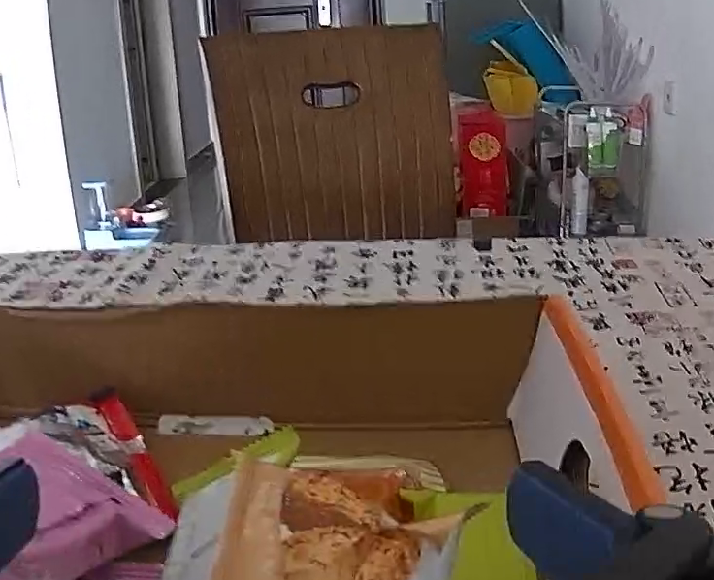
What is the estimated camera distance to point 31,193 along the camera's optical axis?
2662 mm

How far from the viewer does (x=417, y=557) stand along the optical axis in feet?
0.517

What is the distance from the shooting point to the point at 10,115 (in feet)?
8.342

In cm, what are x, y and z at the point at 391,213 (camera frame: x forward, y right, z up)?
(116.6, 5.6, 12.3)

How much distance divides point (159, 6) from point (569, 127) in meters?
2.728

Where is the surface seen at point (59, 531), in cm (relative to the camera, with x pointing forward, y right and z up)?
(20.7, -9.3, -7.8)

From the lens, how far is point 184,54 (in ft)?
13.602

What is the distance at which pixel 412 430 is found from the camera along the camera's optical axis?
0.348 meters

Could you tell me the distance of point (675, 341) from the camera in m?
0.427

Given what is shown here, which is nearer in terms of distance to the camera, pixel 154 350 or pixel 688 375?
pixel 154 350

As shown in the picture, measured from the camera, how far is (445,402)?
0.343 metres

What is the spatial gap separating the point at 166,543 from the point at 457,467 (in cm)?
13.8

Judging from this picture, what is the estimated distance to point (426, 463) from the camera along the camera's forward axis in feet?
1.051

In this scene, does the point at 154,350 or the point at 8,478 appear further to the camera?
the point at 154,350

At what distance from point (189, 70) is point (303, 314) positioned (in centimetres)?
422.2

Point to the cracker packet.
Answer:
(332, 555)

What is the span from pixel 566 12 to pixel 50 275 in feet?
8.716

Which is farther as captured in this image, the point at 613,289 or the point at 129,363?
the point at 613,289
